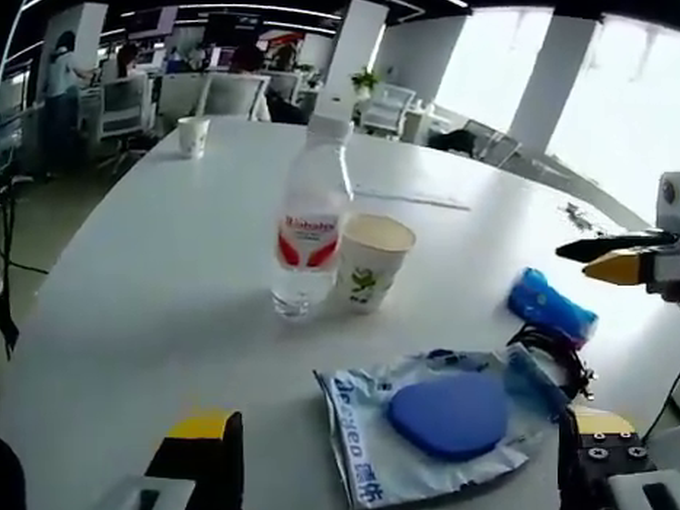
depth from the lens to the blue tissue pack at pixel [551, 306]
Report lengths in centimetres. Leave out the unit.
34.8
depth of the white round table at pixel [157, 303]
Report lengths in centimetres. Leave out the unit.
25.8
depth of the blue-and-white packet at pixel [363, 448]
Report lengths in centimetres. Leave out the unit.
17.7
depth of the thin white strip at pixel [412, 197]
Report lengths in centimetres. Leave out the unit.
61.8
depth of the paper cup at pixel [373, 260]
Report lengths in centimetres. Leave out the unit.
26.1
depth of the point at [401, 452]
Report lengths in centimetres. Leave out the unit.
17.9
